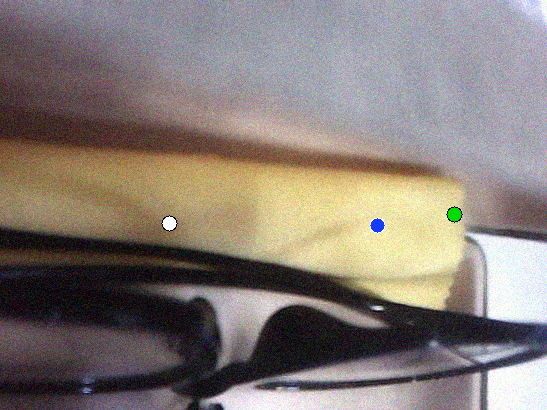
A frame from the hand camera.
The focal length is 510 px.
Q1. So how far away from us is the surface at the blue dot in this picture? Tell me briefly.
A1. Roughly 5.3 inches.

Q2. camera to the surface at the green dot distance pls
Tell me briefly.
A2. I'd say 5.8 inches.

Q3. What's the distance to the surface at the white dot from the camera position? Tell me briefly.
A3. Estimated at 4.2 inches.

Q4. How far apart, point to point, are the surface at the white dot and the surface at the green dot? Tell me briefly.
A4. Best guess: 3.3 inches.

